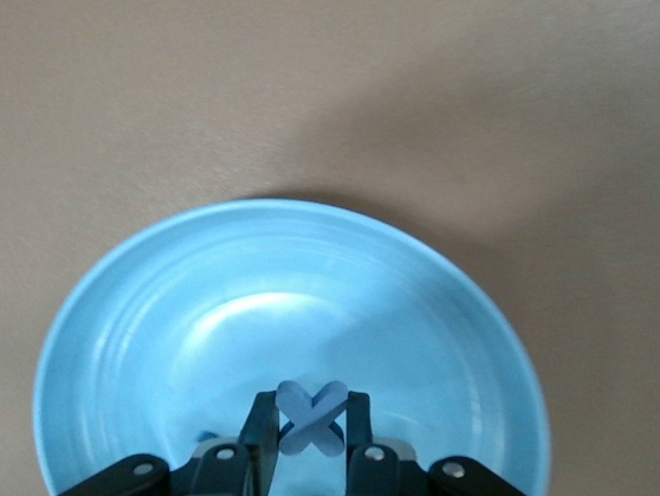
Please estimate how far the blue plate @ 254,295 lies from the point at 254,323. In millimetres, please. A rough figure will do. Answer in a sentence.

The 3D distance between the blue plate @ 254,295 and the point at 254,323 comes to 12 mm.

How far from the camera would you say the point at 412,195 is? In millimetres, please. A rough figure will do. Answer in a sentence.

As far as I can tell, the point at 412,195 is 176 mm from the camera.

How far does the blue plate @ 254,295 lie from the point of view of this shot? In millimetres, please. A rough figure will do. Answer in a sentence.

Looking through the camera, the blue plate @ 254,295 is about 185 mm away.

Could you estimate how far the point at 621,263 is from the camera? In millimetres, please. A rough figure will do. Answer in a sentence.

The picture puts the point at 621,263 at a depth of 172 mm.

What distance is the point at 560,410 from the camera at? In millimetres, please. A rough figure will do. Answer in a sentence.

Seen from the camera, the point at 560,410 lies at a depth of 185 mm.

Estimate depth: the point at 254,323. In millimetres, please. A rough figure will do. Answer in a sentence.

Looking through the camera, the point at 254,323 is about 188 mm away.

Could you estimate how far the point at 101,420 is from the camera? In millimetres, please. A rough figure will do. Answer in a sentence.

The point at 101,420 is at a depth of 196 mm.

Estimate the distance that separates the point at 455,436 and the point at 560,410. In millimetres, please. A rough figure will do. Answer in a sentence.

Measured point to point, the point at 455,436 and the point at 560,410 are 44 mm apart.

